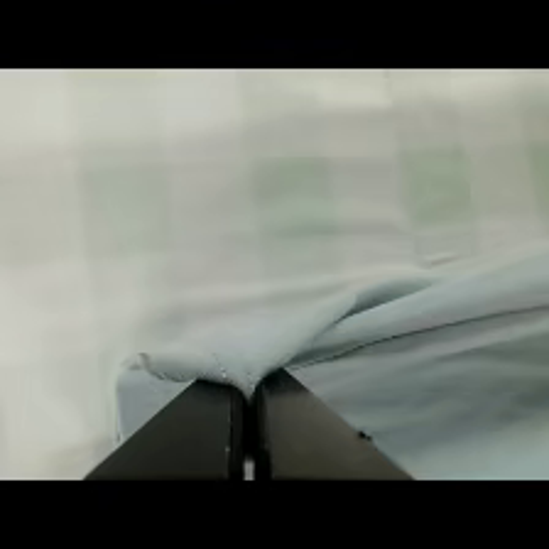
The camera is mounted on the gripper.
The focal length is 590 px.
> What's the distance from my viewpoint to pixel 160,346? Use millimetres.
254
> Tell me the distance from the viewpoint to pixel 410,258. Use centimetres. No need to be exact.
29
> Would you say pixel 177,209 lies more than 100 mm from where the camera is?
yes
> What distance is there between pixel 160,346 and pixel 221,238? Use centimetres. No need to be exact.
6
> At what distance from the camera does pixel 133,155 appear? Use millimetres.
261
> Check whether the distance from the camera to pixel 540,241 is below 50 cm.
yes
